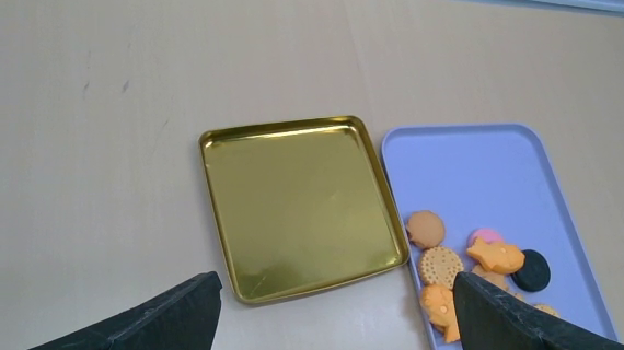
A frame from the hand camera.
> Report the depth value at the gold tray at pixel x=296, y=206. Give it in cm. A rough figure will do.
42
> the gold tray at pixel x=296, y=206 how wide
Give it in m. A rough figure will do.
0.18
